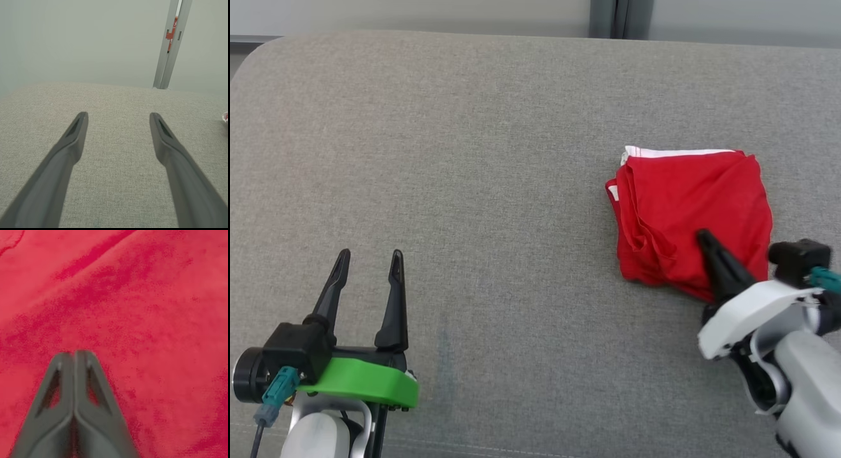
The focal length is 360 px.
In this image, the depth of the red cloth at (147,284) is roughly 12.2 cm.
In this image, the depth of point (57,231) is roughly 15.4 cm.
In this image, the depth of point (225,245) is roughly 12.5 cm.
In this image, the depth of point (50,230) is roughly 15.5 cm.
